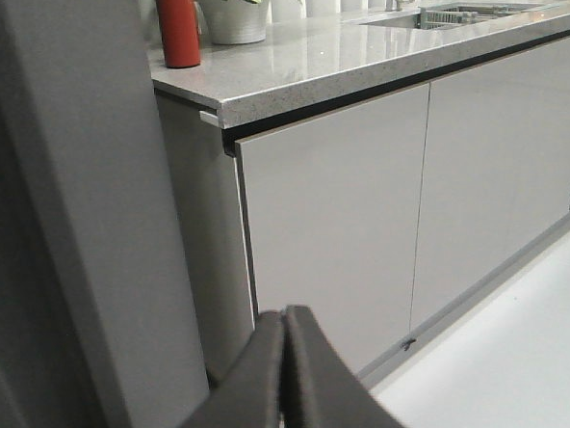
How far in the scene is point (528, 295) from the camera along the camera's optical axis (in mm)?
1502

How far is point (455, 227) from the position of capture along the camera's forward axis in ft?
4.12

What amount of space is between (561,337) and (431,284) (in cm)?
40.7

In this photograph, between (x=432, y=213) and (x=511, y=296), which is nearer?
(x=432, y=213)

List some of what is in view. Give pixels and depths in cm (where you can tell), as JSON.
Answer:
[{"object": "white plant pot", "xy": [232, 18], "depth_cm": 107.5}, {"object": "red bottle", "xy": [178, 26], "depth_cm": 85.8}, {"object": "sink", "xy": [476, 12]}, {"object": "speckled countertop", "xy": [360, 62]}, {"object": "grey slab", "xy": [90, 228]}]

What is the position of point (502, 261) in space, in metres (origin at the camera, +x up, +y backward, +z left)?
(-0.153, -1.528, -0.699)

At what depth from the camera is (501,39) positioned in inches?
42.23

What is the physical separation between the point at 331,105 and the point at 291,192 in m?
0.17

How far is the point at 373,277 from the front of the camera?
108.3 centimetres

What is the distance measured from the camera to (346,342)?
110.0 cm

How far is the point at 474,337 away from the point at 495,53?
2.520 ft

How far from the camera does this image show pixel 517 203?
1460mm

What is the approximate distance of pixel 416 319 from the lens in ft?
4.24

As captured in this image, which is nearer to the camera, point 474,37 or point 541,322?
point 474,37

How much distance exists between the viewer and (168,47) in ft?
2.90

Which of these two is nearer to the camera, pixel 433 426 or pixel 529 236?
pixel 433 426

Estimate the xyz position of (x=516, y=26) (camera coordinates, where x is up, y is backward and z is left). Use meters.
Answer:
(0.441, -1.115, -0.545)

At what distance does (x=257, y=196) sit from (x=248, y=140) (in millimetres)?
100
